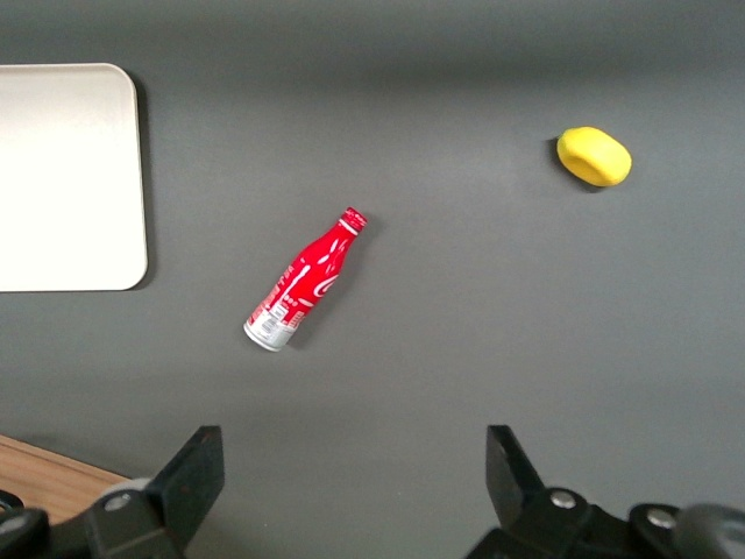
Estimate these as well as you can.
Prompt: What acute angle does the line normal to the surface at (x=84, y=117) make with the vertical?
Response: 2°.

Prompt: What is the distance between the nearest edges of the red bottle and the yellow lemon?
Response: 9.0 inches.

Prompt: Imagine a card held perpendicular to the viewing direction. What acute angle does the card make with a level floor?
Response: 5°.

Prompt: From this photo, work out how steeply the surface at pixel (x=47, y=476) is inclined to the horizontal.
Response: 43°.

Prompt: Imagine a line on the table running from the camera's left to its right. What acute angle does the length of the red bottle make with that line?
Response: 51°.

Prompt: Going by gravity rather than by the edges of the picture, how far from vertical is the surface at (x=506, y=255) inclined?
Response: 90°.

